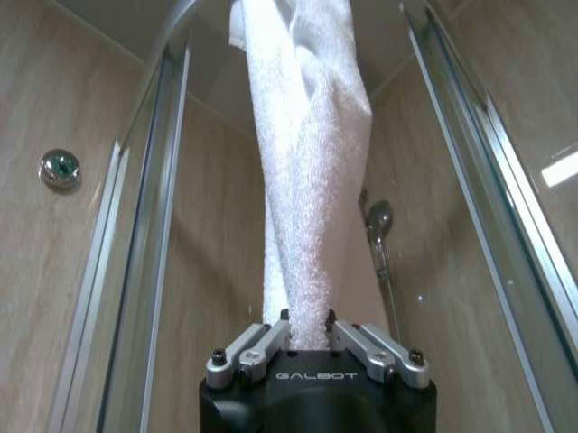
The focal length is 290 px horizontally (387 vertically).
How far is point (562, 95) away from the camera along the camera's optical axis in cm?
80.2

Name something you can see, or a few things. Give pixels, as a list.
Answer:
- white towel (307, 180)

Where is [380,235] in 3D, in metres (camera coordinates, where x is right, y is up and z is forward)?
(0.339, -0.042, 1.125)

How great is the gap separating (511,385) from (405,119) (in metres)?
0.760

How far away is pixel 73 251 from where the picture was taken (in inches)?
30.87

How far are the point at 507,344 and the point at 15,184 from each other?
51.49 inches

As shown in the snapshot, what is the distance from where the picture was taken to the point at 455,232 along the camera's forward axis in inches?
36.73

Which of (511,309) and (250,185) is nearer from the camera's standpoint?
(511,309)

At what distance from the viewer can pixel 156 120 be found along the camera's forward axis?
62.2 centimetres

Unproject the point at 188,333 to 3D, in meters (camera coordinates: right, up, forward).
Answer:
(-0.319, -0.259, 0.904)

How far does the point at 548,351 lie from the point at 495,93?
741mm

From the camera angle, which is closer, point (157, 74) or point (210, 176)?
point (157, 74)

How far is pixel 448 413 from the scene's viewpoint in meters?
0.803

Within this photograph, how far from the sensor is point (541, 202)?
0.771 metres

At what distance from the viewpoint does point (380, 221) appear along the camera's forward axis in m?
1.142

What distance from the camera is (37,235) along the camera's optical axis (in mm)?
743

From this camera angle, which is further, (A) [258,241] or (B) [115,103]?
(A) [258,241]

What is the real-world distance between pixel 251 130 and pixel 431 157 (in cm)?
76.4
